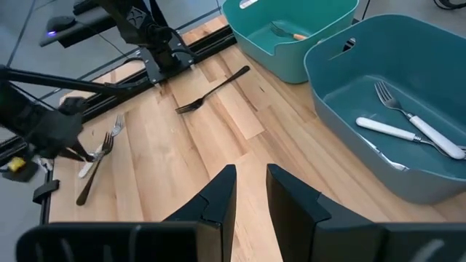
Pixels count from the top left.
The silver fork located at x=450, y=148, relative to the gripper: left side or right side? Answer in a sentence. The silver fork located at x=450, y=148 is positioned to the gripper's right.
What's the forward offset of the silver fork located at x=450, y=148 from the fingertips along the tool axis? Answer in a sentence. The approach-axis offset between the TCP and the silver fork located at x=450, y=148 is 8.5 in.
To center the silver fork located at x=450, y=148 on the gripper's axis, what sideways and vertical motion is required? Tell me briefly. Go 12.1 in right and 3.4 in down.
